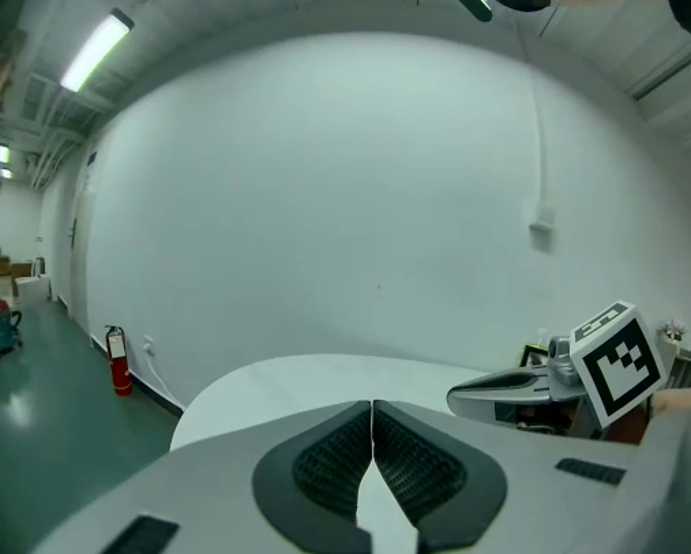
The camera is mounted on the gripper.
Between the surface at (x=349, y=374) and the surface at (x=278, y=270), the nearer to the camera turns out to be the surface at (x=349, y=374).
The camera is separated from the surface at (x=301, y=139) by 74.0 centimeters.
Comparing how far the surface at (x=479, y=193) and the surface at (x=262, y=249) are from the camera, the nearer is the surface at (x=479, y=193).
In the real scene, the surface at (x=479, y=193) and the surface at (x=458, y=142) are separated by 20.5 centimeters, point to point.
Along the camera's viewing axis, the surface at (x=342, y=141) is 70.5 centimeters out.
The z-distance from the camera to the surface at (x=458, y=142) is 61.8 centimeters.
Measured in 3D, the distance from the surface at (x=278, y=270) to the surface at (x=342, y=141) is 53.0 centimeters.
